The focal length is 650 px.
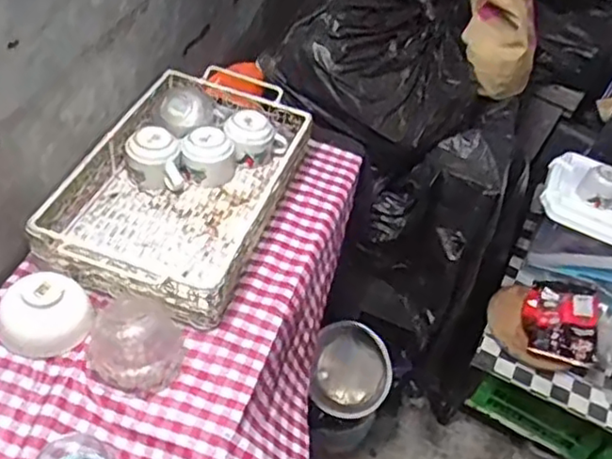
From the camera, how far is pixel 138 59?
102.2 centimetres

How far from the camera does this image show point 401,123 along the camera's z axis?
1.153m

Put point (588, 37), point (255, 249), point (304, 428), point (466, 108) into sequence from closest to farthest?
point (304, 428) → point (255, 249) → point (466, 108) → point (588, 37)

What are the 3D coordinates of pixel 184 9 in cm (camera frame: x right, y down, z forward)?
(-21.4, -38.6, 114.3)

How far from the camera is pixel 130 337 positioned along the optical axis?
0.729 meters

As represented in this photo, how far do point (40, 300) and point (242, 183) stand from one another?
0.376 meters

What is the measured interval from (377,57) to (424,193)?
257mm

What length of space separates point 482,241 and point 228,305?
556 mm

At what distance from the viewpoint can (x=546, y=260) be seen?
147.0cm

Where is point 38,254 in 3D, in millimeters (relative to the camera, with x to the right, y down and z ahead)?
(-344, 32, 835)

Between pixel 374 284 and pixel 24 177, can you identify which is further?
pixel 374 284

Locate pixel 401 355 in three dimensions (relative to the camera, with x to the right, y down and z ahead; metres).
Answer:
(0.231, 0.304, 1.571)

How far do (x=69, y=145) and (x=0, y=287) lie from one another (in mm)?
208

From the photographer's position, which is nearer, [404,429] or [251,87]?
[251,87]

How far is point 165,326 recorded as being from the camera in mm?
786

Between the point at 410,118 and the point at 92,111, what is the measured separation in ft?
1.791

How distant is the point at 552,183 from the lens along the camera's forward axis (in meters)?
1.436

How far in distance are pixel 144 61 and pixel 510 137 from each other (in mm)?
698

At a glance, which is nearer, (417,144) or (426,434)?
(417,144)

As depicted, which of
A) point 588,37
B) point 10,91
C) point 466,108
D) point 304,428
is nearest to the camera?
point 10,91

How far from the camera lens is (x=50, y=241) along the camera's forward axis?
809 millimetres

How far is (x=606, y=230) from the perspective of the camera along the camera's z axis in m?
1.385

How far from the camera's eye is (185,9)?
45.27 inches
